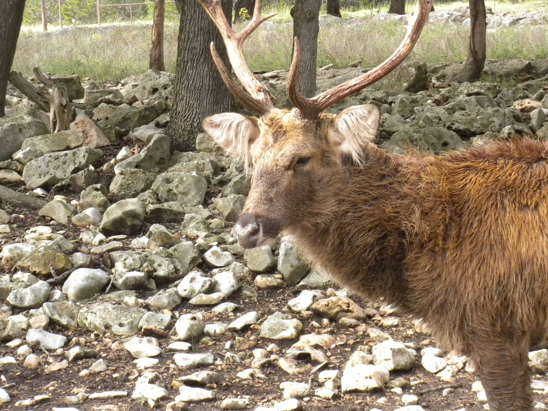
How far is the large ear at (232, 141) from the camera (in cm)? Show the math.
Edge pixels: (203, 129), (259, 129)
Physical size: about 16.1 cm
Size in the image = 259 - 203 = 56 px
Focal length: about 1880 px
Depth = focal length * physical size / size in the image = 1880 * 16.1 / 56 = 540.5 cm
